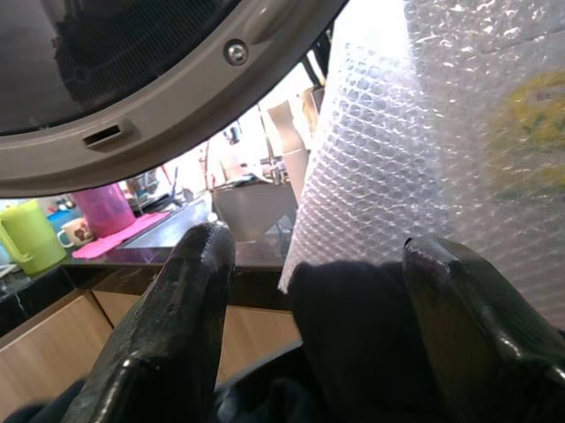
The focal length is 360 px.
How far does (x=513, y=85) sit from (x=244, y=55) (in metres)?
0.12

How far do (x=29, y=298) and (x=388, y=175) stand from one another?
3.309 feet

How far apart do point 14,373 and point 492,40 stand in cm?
115.7

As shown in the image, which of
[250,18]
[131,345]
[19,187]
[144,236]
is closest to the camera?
[131,345]

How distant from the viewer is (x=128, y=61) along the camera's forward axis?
15.9 centimetres

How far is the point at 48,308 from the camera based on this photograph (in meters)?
0.92

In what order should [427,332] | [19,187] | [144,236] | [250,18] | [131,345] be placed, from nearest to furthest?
[131,345], [427,332], [250,18], [19,187], [144,236]

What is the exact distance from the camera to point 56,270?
3.043 feet

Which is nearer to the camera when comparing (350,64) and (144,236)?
(350,64)

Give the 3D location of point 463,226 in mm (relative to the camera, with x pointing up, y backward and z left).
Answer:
(-8, -205, -102)

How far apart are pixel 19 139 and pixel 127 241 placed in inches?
31.34

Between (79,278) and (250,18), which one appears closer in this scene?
(250,18)

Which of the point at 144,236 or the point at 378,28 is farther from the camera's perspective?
the point at 144,236

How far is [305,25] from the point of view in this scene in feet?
0.47

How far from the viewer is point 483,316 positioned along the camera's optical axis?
64 mm

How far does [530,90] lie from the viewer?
0.16 m

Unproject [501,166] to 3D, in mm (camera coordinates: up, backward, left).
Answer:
(23, -185, -112)

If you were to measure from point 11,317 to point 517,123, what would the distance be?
3.619 feet

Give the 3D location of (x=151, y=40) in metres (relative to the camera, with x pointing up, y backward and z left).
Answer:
(0.074, -0.154, 0.058)

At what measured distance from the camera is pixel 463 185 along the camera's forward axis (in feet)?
0.66

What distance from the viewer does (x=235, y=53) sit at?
14.7 cm

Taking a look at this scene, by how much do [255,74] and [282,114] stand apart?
1.508ft

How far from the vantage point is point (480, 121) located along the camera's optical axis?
18.2 cm
